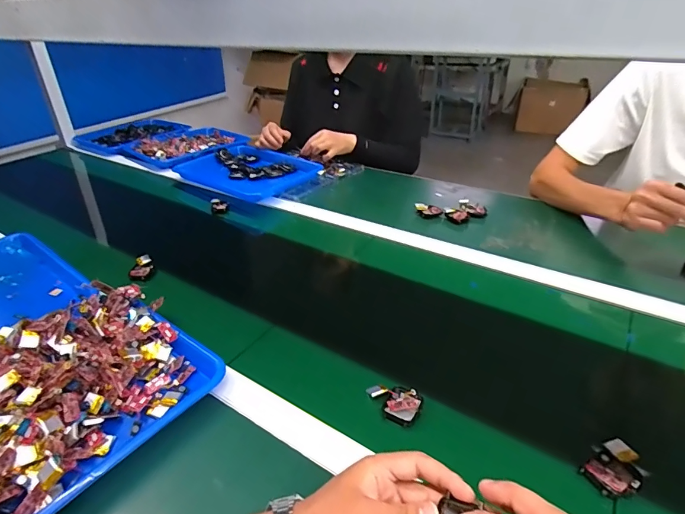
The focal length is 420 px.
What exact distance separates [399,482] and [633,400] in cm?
78.9

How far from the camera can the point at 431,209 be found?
33.71 inches

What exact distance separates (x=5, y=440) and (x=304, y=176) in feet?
2.482

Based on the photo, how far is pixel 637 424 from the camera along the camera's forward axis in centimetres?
91.4

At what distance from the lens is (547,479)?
415mm

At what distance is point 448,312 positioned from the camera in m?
1.312

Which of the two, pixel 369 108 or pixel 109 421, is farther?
pixel 369 108

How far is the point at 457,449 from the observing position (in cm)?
44.9

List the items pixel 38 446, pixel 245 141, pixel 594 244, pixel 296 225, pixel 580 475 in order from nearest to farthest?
pixel 38 446
pixel 580 475
pixel 594 244
pixel 296 225
pixel 245 141

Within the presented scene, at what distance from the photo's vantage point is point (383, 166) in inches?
44.42

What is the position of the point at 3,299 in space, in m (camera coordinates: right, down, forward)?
(-0.531, 0.067, 0.612)

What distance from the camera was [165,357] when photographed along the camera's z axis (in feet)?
1.609

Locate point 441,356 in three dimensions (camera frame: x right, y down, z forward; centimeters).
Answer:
(29.6, 30.0, 129.5)

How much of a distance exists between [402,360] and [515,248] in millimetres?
705

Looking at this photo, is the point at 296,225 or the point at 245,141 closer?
the point at 296,225

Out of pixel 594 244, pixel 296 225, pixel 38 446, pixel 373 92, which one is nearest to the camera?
pixel 38 446

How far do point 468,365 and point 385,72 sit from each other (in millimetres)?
845

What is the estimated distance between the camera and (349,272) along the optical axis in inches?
53.49

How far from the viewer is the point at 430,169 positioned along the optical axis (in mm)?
2446

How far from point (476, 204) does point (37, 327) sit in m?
0.767

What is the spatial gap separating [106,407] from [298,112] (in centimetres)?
96.4

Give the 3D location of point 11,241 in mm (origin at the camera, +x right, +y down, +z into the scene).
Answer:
(-603, -28, 712)
